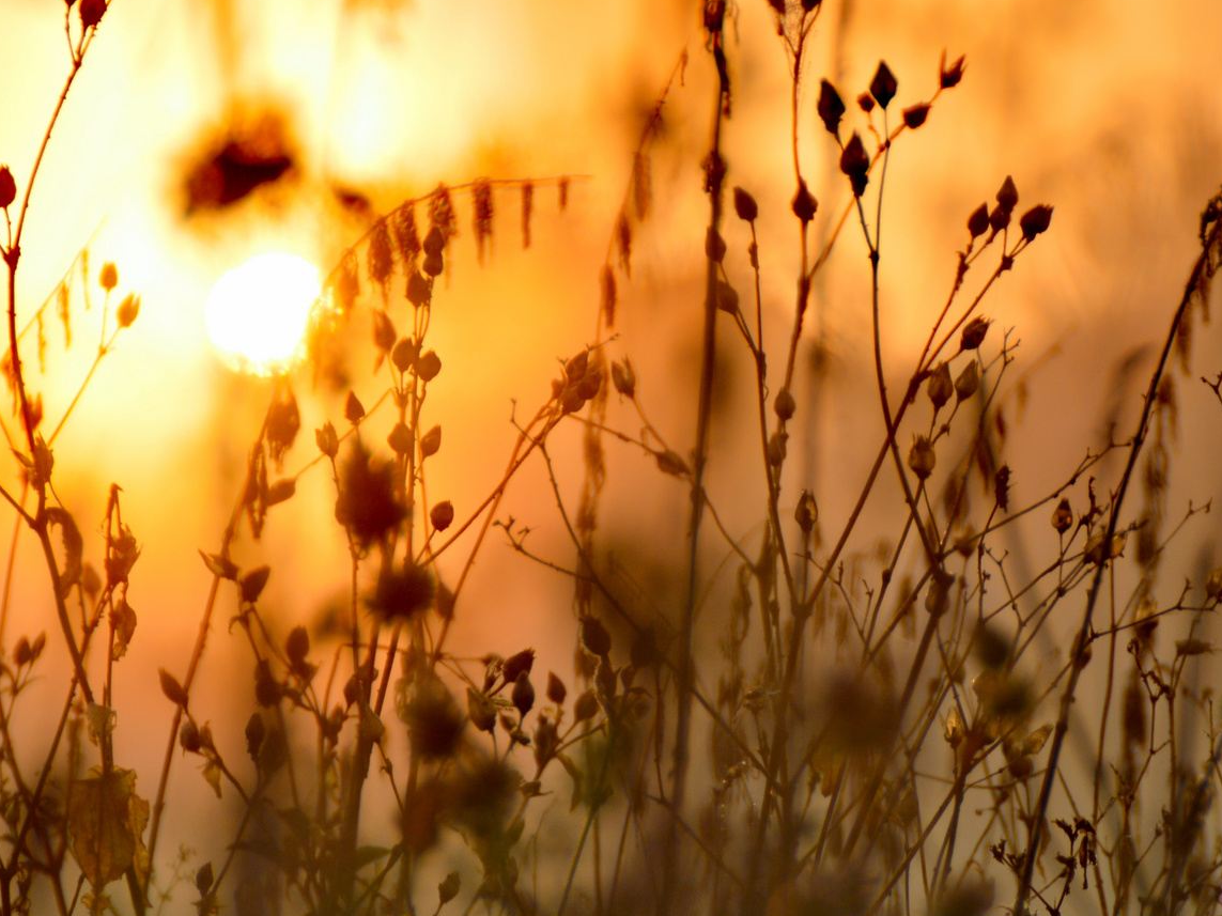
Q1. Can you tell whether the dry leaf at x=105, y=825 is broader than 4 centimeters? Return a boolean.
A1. false

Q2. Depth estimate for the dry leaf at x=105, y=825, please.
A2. 17.4 inches

